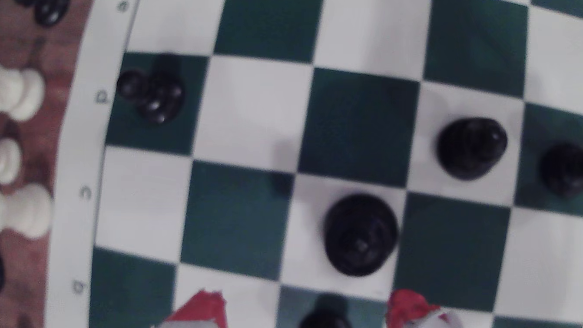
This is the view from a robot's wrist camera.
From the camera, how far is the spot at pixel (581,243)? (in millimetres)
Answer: 164 millimetres
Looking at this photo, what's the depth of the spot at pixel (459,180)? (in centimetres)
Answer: 17.2 centimetres
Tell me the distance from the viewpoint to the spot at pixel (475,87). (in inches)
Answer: 6.8 inches
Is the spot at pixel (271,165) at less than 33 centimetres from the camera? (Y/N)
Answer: Y
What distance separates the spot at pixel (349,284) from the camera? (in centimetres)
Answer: 17.5 centimetres
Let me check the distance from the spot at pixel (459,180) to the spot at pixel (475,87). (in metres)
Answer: 0.033 metres
